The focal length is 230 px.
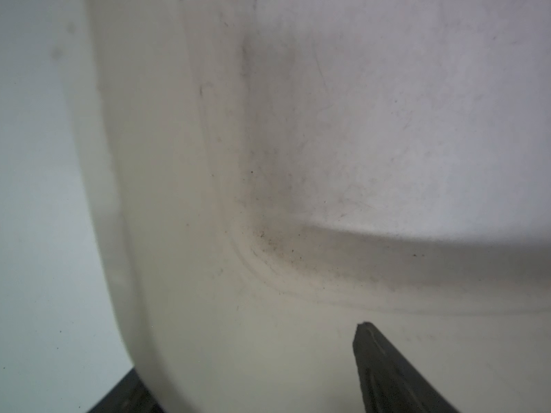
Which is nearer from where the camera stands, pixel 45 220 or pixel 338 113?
pixel 338 113

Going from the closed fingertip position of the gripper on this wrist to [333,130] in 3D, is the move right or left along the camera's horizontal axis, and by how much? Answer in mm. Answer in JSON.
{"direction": "right", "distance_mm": 32}

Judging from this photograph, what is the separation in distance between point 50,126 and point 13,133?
0.087 feet

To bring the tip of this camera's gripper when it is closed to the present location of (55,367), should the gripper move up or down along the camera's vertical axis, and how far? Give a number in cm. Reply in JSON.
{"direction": "down", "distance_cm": 7.2}

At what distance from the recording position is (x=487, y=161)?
125 mm

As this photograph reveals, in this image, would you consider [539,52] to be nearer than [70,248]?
Yes

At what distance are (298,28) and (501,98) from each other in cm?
11.3

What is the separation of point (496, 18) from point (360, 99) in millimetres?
73

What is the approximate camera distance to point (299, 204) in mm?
136

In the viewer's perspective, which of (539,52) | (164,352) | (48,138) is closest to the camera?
(164,352)

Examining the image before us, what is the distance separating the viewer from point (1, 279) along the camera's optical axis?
171mm

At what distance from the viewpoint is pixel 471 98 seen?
124 millimetres

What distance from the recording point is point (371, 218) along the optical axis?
135 mm

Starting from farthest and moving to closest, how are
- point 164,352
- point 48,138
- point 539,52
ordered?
point 48,138 > point 539,52 > point 164,352

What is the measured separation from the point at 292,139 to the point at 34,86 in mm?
161

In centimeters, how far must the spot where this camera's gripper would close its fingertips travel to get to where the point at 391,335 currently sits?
9.6

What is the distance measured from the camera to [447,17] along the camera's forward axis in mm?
118

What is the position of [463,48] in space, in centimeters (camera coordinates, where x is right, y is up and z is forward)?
(9.8, 7.7, 12.0)

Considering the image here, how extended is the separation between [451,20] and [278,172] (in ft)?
0.38

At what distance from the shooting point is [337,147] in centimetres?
13.1

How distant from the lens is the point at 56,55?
136mm

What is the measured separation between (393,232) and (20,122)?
239 mm

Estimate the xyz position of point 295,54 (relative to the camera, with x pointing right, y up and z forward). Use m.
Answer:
(0.011, 0.077, 0.124)

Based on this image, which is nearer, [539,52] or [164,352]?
[164,352]

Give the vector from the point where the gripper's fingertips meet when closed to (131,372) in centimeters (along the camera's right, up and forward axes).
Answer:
(-4.2, 0.4, -2.8)

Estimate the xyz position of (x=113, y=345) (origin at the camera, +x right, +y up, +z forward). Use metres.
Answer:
(-0.124, -0.100, 0.178)

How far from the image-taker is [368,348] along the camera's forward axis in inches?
3.32
